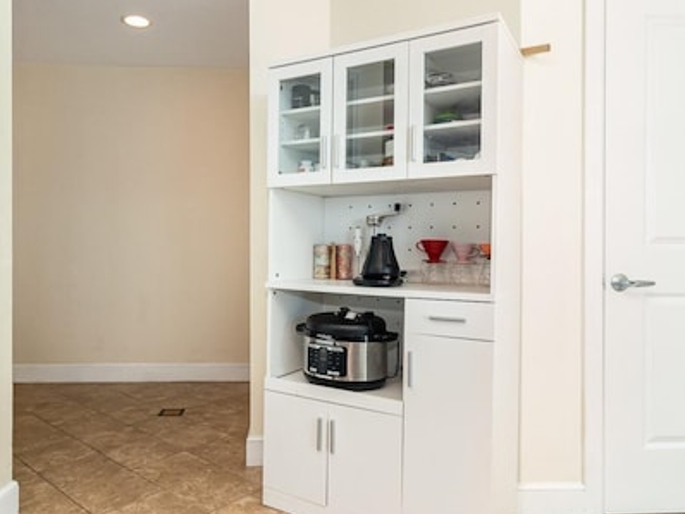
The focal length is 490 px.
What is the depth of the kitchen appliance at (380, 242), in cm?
199.8
